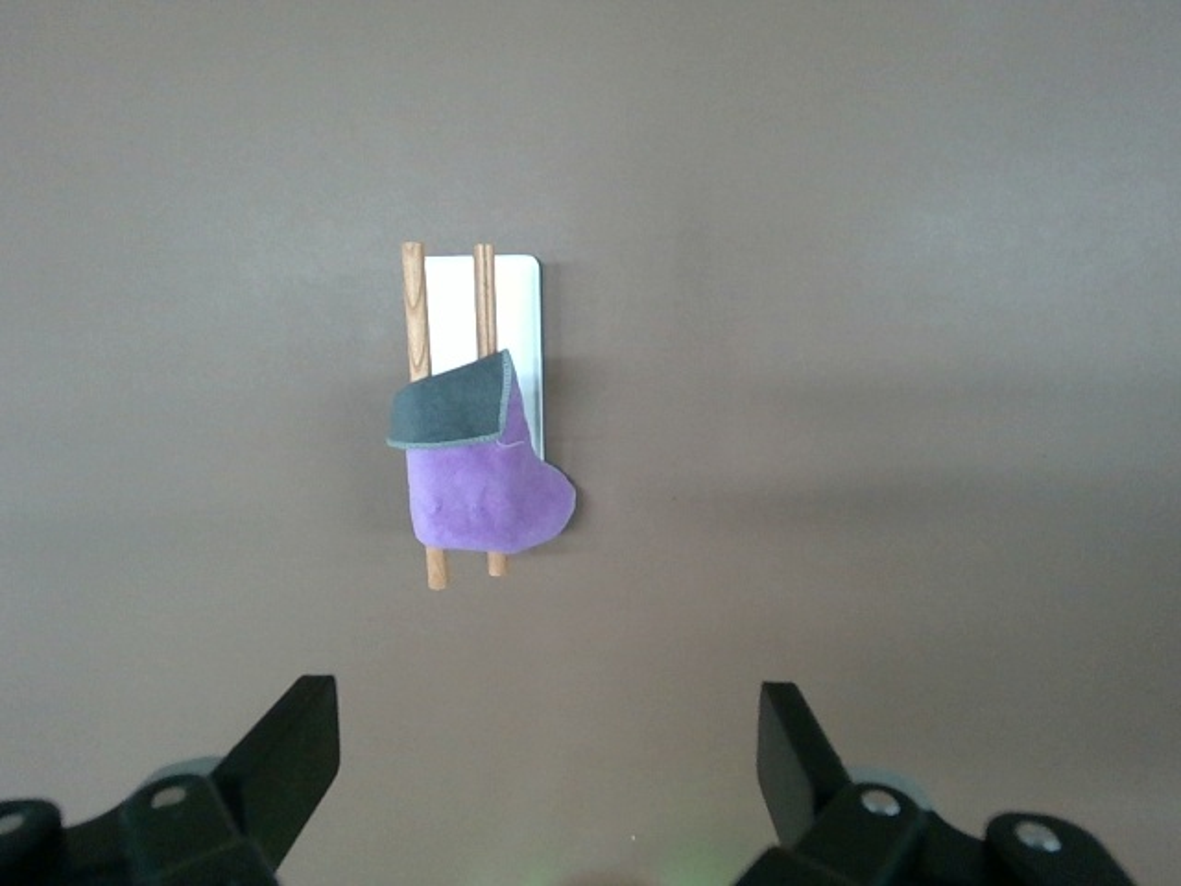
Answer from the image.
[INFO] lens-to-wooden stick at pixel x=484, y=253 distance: 48.8 centimetres.
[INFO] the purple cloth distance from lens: 50.9 centimetres.
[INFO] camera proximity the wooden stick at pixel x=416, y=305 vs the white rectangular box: The wooden stick.
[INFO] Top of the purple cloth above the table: 12.7 centimetres.
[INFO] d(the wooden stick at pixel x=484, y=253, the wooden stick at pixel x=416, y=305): 6.0 centimetres.
